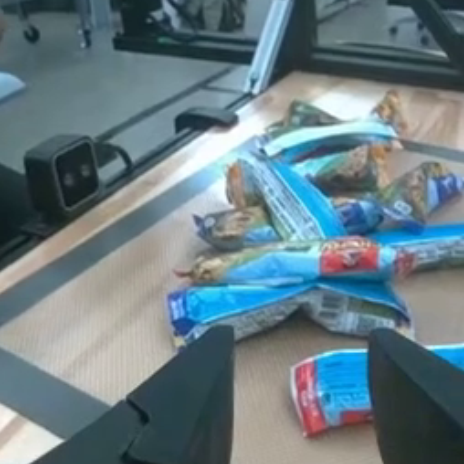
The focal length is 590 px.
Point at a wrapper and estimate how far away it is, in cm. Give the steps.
Pixel: (357, 307)
Edges: (170, 317), (404, 306)
Apparent size = sqrt((404 - 170)**2 + (317 - 306)**2) = 234 px
Real size ~ 12.3 cm
Depth = focal length * real size / apparent size = 590 * 12.3 / 234 = 31.0 cm
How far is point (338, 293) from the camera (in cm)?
30.6
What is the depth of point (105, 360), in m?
0.303
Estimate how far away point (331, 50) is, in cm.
76.6
